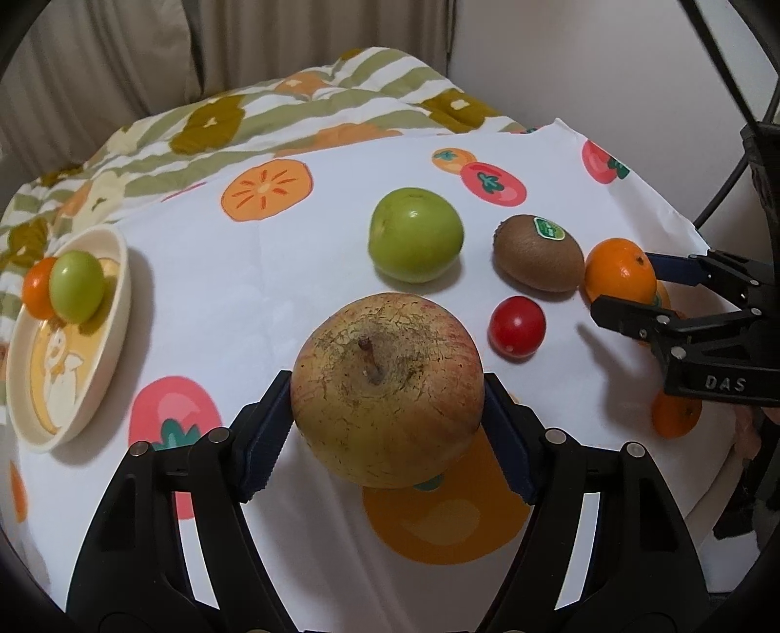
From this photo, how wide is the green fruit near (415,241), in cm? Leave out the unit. 5.0
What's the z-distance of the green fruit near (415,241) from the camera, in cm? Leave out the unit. 14.7
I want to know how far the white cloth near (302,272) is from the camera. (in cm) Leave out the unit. 17.9
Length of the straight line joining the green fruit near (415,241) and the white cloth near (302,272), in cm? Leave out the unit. 7.4
